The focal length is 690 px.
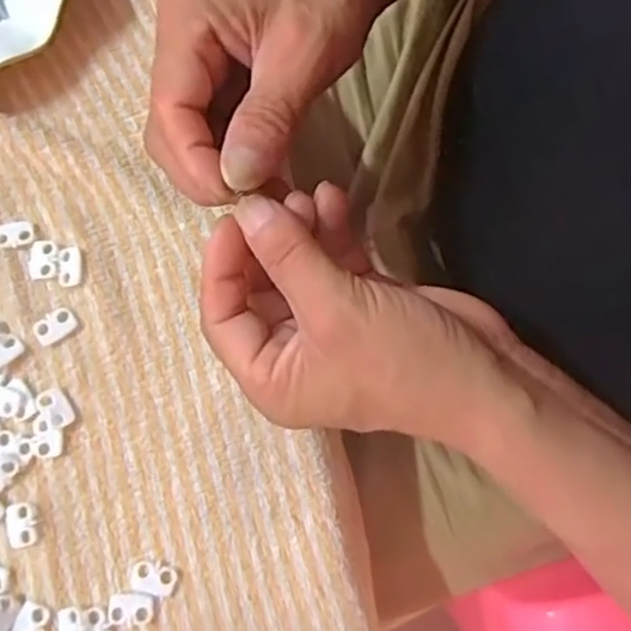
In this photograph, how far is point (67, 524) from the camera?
0.317 m

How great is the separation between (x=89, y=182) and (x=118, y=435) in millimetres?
122

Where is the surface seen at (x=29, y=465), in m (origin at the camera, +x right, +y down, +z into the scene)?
(-0.126, 0.066, 0.319)

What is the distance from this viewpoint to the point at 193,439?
0.319 meters

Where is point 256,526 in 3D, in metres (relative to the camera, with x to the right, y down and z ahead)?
(-0.026, 0.093, 0.312)

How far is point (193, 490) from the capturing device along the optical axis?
1.033 ft

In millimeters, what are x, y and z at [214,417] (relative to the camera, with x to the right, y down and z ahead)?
(-45, 46, 321)

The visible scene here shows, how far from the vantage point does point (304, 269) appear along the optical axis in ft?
0.829

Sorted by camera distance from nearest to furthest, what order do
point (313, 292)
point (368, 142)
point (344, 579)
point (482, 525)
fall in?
point (313, 292) < point (344, 579) < point (482, 525) < point (368, 142)

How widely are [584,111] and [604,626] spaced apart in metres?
0.241

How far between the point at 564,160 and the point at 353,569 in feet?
0.738

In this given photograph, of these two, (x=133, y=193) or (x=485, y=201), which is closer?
(x=133, y=193)

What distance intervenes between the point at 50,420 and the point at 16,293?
0.203ft

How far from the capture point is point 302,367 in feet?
0.865

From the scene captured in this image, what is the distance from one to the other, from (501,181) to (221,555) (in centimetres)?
23.3

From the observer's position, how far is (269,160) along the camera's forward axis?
0.885 feet

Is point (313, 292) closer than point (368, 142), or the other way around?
point (313, 292)

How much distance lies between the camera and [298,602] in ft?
0.999

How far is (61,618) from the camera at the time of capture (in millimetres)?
306

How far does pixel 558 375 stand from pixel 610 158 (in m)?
0.132

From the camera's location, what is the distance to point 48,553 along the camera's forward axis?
1.030 ft

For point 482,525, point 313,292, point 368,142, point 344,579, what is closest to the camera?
point 313,292
